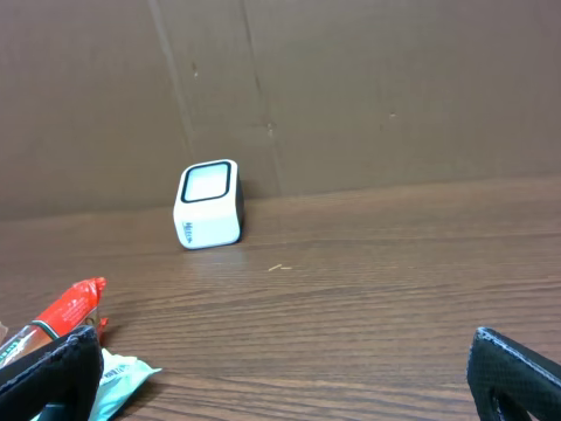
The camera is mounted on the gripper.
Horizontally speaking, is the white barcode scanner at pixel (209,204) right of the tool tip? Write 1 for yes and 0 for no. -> 0
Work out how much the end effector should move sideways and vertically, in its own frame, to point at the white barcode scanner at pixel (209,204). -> 4.1 inches left, 5.5 inches down
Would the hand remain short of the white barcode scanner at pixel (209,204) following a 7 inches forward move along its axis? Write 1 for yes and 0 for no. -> 1
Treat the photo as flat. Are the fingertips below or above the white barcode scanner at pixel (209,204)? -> below
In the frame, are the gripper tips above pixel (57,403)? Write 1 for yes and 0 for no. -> 1
